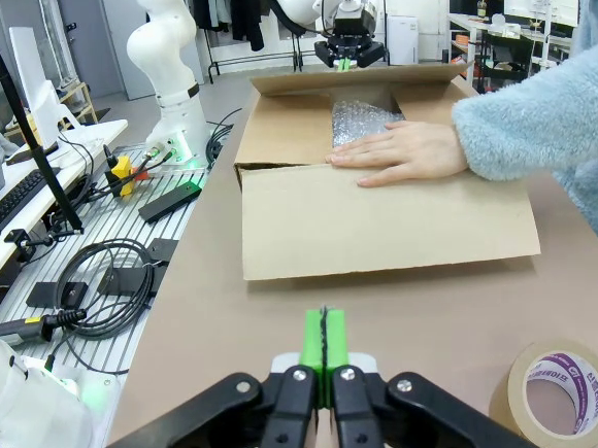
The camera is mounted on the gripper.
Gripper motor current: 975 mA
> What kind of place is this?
A robotics lab or workshop.
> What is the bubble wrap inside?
An open cardboard box.
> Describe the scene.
A person in a fuzzy light blue sleeve rests a hand on an open cardboard box with bubble wrap inside. A roll of tape sits at the lower right, and a black gripper with green fingertips is in the foreground. A white robot arm, coiled cables and a desk with a keyboard are to the left.
> Identify the one closer to the camera: point (x=73, y=147) or the tape roll at (x=558, y=395).
The tape roll at (x=558, y=395).
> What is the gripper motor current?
The gripper motor current is 975 mA.
